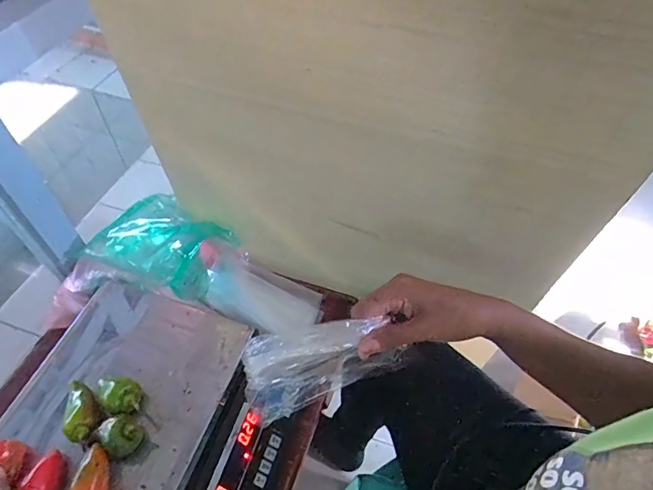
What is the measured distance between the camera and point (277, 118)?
0.485 m

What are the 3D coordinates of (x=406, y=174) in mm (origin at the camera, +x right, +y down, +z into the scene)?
(86, -76, 478)

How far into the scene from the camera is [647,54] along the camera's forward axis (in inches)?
11.91

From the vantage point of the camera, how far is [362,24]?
0.366 m

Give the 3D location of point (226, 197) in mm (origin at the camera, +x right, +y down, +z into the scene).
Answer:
(-142, -68, 632)

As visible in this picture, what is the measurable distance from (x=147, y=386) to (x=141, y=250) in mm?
240

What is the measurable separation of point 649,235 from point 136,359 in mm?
1485

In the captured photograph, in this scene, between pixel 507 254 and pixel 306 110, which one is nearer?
pixel 306 110

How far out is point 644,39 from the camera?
298 millimetres

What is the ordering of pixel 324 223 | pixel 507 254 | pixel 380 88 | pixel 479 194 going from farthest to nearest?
pixel 324 223
pixel 507 254
pixel 479 194
pixel 380 88

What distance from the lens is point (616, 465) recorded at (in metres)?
0.260

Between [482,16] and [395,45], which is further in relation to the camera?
[395,45]

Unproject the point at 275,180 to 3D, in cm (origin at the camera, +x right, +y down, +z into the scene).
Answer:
(-6.5, -8.2, 56.9)

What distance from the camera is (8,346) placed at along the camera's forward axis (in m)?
1.040

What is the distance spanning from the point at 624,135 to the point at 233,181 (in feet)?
1.425

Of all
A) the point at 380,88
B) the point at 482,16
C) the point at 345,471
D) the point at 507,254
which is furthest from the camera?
the point at 345,471

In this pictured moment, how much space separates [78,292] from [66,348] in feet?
0.344

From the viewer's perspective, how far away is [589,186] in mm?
408

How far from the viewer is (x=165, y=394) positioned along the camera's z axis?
53.3 centimetres

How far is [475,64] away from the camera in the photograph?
1.154 feet

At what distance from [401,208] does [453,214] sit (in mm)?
60

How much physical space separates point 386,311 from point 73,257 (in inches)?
21.52

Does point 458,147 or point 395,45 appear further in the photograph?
point 458,147
